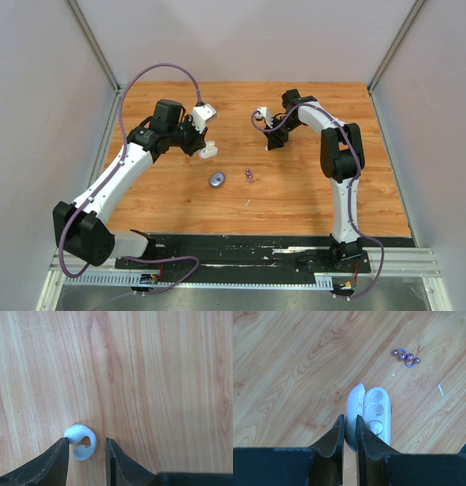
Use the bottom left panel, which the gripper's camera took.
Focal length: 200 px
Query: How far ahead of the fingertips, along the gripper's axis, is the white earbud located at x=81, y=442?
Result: 0.5 centimeters
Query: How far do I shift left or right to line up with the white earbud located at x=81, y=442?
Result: Left 0.3 centimeters
